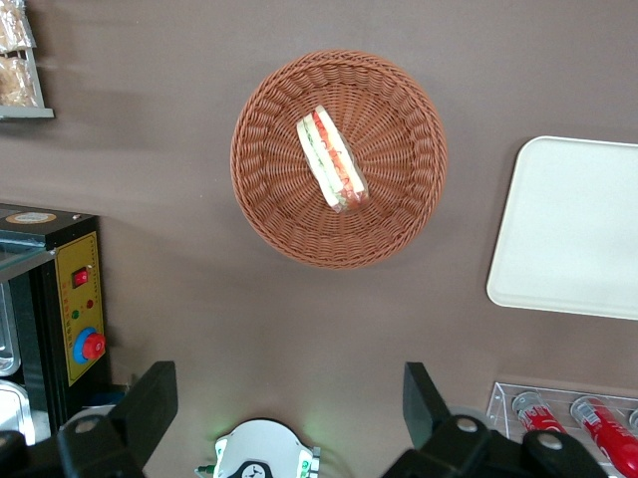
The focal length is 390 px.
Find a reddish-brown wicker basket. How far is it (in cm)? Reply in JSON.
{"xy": [382, 112], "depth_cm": 53.8}
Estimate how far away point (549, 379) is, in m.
0.664
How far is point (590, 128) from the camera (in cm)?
53.8
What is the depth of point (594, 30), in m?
0.502
